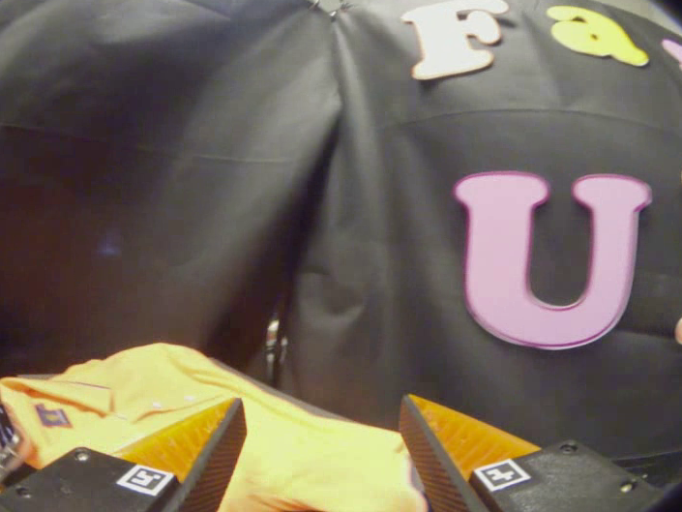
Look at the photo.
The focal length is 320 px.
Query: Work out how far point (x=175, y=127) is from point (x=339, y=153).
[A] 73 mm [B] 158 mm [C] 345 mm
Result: [C] 345 mm
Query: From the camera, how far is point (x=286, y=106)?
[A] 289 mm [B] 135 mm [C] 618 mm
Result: [C] 618 mm
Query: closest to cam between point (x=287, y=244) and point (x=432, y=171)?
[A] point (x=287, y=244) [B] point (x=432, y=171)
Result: [B] point (x=432, y=171)
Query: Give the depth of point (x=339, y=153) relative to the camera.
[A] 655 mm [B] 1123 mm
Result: [A] 655 mm
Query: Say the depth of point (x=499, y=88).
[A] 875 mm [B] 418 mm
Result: [B] 418 mm
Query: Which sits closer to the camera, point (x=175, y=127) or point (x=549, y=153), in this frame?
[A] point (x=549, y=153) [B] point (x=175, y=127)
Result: [A] point (x=549, y=153)
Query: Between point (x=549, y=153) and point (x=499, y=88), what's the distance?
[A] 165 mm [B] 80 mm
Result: [A] 165 mm
